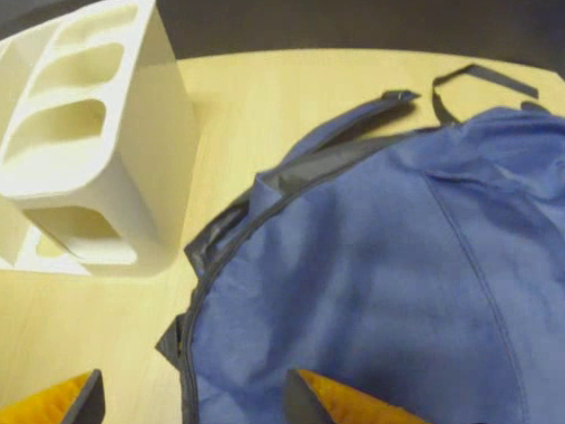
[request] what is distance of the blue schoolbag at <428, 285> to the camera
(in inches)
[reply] Roughly 9.9 in
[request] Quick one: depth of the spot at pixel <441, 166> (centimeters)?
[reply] Roughly 31.2 cm
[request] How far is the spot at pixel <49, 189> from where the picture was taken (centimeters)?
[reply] Roughly 20.4 cm
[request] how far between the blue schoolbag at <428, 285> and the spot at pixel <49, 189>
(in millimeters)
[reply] Roughly 274 mm
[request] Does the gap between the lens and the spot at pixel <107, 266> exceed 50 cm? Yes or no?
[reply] No
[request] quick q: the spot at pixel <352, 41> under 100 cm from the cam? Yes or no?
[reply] Yes
